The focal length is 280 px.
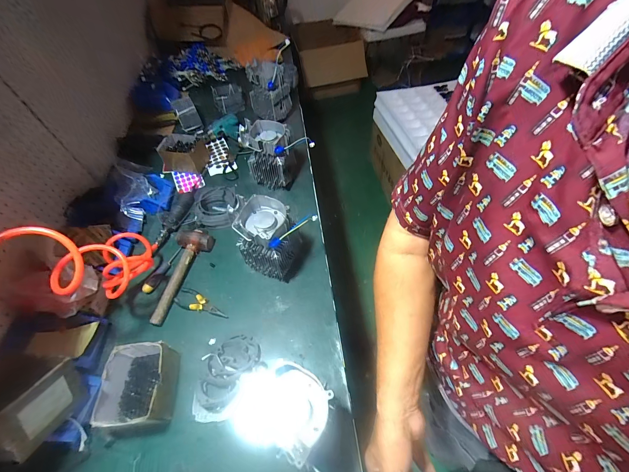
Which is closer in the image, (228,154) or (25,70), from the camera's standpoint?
(25,70)

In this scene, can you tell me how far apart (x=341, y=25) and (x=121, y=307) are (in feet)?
7.769

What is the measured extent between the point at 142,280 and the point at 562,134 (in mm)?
902

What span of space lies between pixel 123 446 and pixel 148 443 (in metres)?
0.049

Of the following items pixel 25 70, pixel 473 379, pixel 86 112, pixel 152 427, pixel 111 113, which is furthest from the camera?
pixel 111 113

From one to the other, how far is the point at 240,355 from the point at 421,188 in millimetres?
564

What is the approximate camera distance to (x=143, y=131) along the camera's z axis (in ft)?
3.696

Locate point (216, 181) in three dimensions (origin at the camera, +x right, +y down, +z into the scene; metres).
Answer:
(-0.360, -0.197, 1.022)

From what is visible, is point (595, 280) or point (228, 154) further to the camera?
point (228, 154)

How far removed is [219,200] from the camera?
92.0 centimetres

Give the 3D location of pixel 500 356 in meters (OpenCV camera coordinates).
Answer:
(0.154, 0.100, 0.232)

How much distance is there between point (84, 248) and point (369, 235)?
1845 millimetres

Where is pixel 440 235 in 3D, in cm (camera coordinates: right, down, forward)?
(13.6, -0.1, 30.4)

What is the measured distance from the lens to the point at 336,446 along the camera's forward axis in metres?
0.551

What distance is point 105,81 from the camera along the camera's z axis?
1033mm

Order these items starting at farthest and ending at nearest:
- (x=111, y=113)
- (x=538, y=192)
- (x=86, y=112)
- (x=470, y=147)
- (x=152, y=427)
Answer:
1. (x=111, y=113)
2. (x=86, y=112)
3. (x=152, y=427)
4. (x=470, y=147)
5. (x=538, y=192)

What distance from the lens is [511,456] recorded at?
27.8 cm

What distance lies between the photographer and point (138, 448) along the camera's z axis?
22.61 inches

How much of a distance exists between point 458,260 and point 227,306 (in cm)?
62.0

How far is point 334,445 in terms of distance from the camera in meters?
0.551

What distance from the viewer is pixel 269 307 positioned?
2.415 ft

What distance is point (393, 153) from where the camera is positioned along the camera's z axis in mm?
1984
